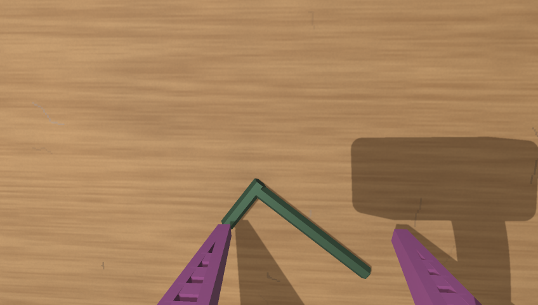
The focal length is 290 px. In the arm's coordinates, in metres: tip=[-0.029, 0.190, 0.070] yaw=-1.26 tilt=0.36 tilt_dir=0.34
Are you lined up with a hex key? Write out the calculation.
Hex key: pixel (295, 220)
Where the gripper would land: (309, 224)
Error right in the picture ≈ -0.005 m
Error up in the picture ≈ 0.002 m
Picture right, in the arm's axes = (cos(yaw), sin(yaw)) = (cos(-1.26), sin(-1.26)) = (0.306, -0.952)
Picture up, in the arm's axes = (-sin(yaw), cos(yaw)) = (0.952, 0.306)
Move = error right × picture right + error up × picture up = -0.005 × (0.306, -0.952) + 0.002 × (0.952, 0.306) = (0.000, 0.005) m
Target = tip + move = (-0.029, 0.190) + (0.000, 0.005) = (-0.029, 0.195) m
Distance to move = √(0.000² + 0.005²) = 0.005 m
Lined up (within 0.02 m)? 0.005 < 0.02, so yes
